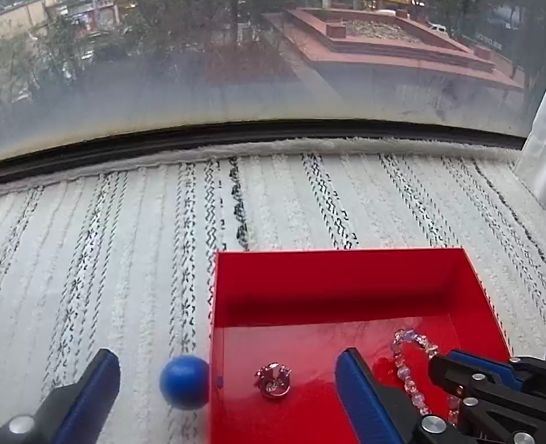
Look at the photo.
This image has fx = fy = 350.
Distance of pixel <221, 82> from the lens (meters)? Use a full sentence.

From the lens, pixel <221, 82> is about 0.412 m away.

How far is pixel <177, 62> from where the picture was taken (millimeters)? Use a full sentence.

Seen from the camera, pixel <177, 62> lies at a depth of 385 mm.

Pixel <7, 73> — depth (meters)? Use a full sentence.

Looking through the camera, pixel <7, 73> is about 0.329 m away.

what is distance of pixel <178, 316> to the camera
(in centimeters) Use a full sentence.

The range from the camera to pixel <178, 316> is 26.4 cm.

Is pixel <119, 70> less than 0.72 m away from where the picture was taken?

yes

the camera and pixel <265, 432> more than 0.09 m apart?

yes

